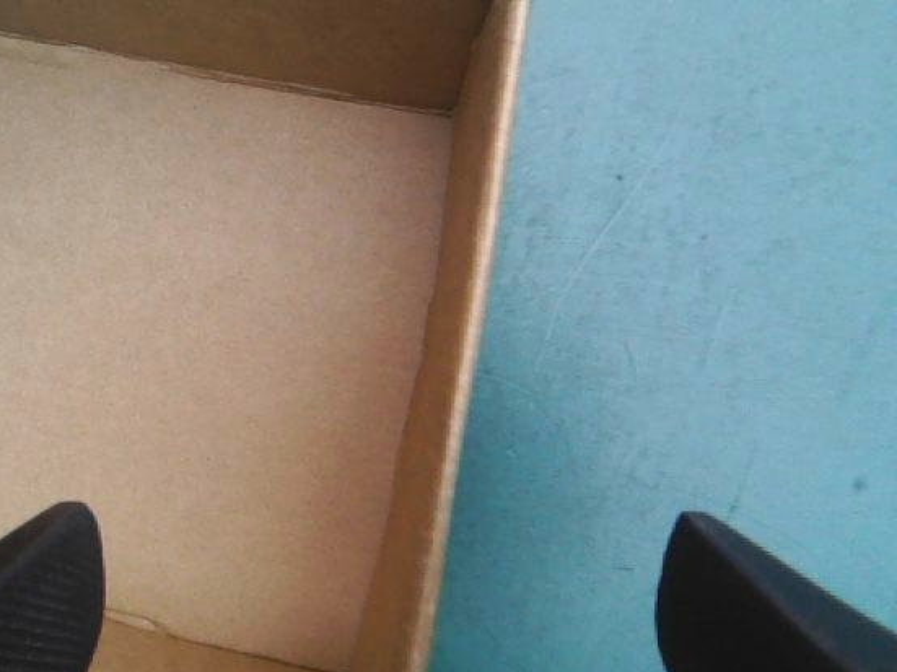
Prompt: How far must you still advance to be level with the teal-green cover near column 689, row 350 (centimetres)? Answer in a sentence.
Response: It's 13.0 centimetres.

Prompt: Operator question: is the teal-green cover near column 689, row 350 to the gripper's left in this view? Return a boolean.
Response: False

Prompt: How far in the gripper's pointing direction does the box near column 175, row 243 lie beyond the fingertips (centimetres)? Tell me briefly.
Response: Around 15.3 centimetres forward.

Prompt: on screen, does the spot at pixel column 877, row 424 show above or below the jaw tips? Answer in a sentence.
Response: In the image, the spot at pixel column 877, row 424 is above the jaw tips.

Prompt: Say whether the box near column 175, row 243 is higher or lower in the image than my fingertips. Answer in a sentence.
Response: The box near column 175, row 243 is higher in the image.

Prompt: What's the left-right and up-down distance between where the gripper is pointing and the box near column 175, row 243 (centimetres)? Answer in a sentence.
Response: The move is 6.6 centimetres left and 1.4 centimetres up.

